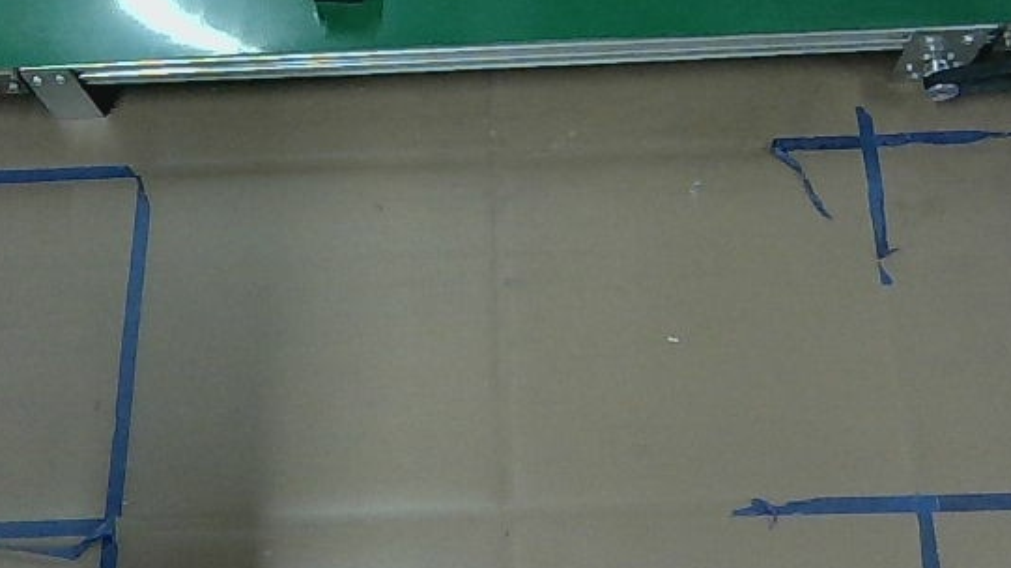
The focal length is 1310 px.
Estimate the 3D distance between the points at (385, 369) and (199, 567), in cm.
16.3
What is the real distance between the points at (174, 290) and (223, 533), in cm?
16.2
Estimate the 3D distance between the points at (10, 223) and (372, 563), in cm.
34.0
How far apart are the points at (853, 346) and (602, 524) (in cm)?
19.4
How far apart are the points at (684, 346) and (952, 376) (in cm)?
16.4
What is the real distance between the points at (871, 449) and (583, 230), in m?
0.224
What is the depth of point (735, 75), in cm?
90.2
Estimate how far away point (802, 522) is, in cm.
77.5
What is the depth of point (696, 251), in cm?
84.7
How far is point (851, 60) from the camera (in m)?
0.894
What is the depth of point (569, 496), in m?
0.788
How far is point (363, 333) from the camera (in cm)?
83.8
